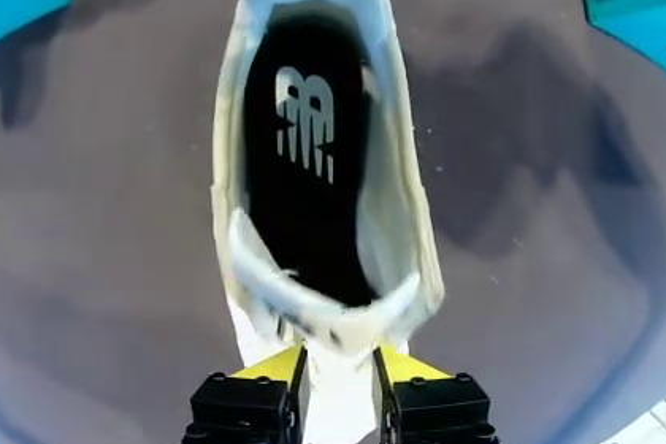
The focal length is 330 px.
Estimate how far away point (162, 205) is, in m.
0.195
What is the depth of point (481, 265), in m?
0.235
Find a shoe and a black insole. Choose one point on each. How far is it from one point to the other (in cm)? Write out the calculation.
Shoe: at (329, 78), depth ≈ 15.0 cm
Black insole: at (305, 102), depth ≈ 15.4 cm
Difference in the image plane ≈ 1.6 cm
Depth difference = 15.4 - 15.0 = 0.4 cm
Distance = √(difference in the image plane² + depth difference²) = √(1.6² + 0.4²) = 1.6 cm
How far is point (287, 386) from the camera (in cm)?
8.5
